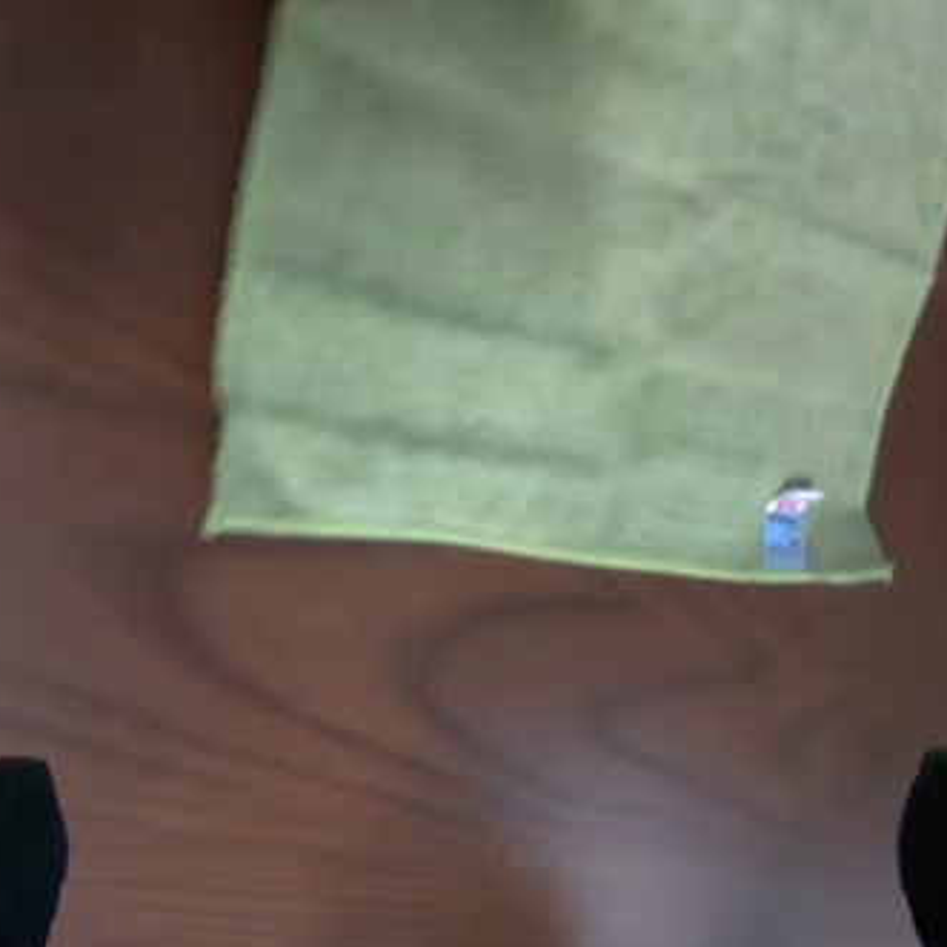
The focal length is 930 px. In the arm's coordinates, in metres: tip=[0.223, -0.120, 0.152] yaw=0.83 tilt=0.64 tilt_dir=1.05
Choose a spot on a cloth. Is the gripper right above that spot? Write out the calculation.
Cloth: at (607, 155)
Spot straight below the gripper: (61, 426)
Offset right in the picture ≈ 0.167 m
Offset up in the picture ≈ 0.062 m
Picture right, in the arm's axes = (cos(yaw), sin(yaw)) = (cos(0.83), sin(0.83)) = (0.675, 0.738)
Picture up, in the arm's axes = (-sin(yaw), cos(yaw)) = (-0.738, 0.675)
Move = offset right × picture right + offset up × picture up = 0.167 × (0.675, 0.738) + 0.062 × (-0.738, 0.675) = (0.067, 0.165) m
Target = tip + move = (0.223, -0.120) + (0.067, 0.165) = (0.290, 0.045) m
Distance to move = √(0.067² + 0.165²) = 0.178 m
Lined up (within 0.02 m)? 0.178 ≥ 0.02, so no
